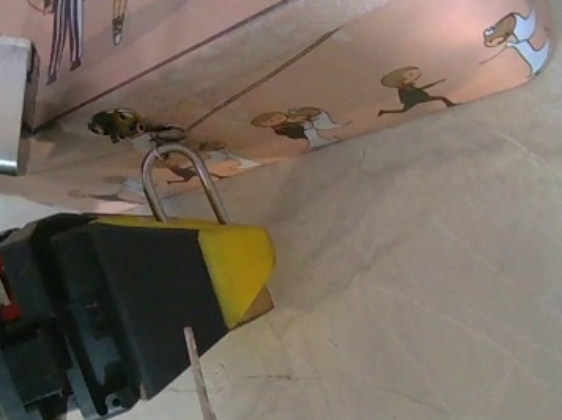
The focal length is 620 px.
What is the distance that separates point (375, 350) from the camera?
0.706 ft

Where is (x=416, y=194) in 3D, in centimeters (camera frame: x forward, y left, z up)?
(21.9, -4.6, 0.5)

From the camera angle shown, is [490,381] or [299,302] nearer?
[490,381]

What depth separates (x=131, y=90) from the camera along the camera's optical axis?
192 millimetres

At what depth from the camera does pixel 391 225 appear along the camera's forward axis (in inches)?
8.75

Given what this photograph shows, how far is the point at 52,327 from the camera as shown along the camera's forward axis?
174 mm

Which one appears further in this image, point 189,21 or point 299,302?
point 299,302

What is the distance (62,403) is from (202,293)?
5.4cm

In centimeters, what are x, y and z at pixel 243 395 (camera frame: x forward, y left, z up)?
(24.5, 1.5, -7.5)

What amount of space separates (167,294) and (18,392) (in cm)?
5.3

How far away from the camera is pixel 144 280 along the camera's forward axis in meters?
0.190

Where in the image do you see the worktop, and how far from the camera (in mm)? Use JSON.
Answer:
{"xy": [521, 318], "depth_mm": 189}

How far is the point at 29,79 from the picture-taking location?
0.621ft

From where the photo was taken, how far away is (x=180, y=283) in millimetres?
194

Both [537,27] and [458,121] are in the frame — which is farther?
[458,121]

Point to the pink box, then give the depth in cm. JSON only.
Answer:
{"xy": [254, 3], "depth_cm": 16.3}

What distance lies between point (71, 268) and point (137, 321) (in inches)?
1.03

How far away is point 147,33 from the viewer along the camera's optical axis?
0.191 m

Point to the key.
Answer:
[202, 389]

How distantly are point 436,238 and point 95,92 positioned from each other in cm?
12.3
